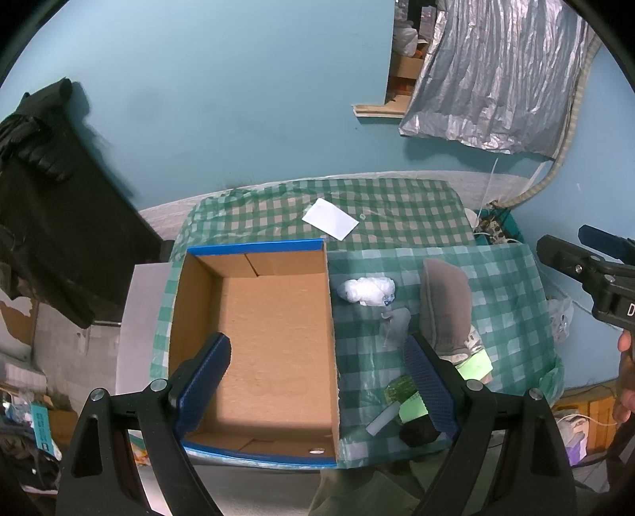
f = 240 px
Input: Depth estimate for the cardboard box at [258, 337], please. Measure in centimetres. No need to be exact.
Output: The camera is 40 centimetres from the cardboard box at [258, 337].
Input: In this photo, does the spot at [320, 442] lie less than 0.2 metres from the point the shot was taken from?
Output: no
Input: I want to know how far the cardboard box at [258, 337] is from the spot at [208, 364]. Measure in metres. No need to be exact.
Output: It comes to 0.32 metres.
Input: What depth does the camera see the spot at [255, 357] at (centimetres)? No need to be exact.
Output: It's 38 centimetres away.
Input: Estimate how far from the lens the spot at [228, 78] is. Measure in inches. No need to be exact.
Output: I'd say 20 inches.
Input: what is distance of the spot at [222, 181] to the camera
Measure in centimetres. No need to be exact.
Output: Approximately 90 centimetres.
